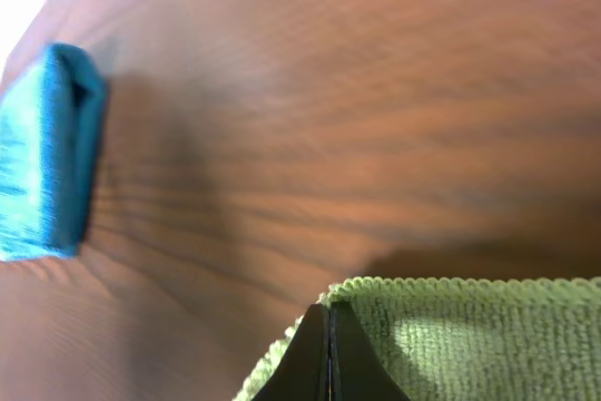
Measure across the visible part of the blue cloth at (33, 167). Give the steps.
Actual span ≈ 15.8 cm
Opposite edges: (18, 259), (54, 45)
Apparent span = √((54 − 18)² + (259 − 45)²) = 217 px
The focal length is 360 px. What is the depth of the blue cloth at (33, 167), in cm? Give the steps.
Distance = focal length × actual span ÷ apparent span = 360 × 15.8 ÷ 217 = 26.2 cm
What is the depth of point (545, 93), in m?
0.08
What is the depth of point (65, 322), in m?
0.27
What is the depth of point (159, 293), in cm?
18.2
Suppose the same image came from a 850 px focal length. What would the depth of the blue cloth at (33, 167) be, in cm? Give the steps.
Distance = focal length × actual span ÷ apparent span = 850 × 15.8 ÷ 217 = 61.9 cm
